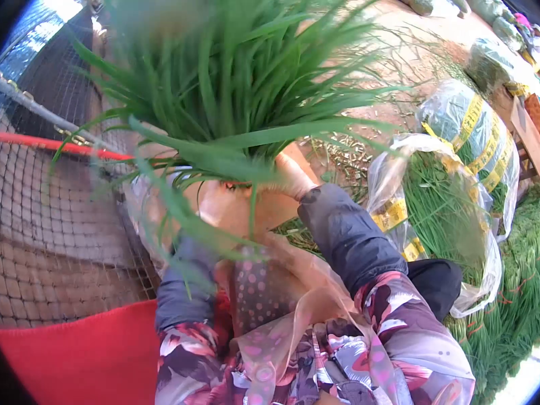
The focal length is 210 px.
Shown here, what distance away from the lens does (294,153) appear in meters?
0.534

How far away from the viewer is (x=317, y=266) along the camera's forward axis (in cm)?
52.3

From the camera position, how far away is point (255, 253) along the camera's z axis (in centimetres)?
40.1

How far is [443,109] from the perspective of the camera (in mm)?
489

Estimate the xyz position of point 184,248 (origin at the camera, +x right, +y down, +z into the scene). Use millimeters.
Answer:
(-153, 81, 342)

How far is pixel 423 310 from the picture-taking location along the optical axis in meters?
0.170

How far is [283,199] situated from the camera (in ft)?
1.726

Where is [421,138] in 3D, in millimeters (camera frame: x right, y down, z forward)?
(451, -194, 476)

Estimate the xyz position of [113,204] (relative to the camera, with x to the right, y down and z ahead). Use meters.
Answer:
(-0.611, 0.008, 0.637)

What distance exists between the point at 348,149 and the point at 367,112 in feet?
0.692

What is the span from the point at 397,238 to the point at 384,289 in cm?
39.7

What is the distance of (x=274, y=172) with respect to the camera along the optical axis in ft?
1.270

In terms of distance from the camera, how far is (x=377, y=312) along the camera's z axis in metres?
0.209

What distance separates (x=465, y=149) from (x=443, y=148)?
0.212m

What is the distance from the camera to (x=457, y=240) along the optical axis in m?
0.458

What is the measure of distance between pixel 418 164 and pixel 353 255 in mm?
482

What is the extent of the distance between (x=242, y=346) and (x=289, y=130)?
270 mm
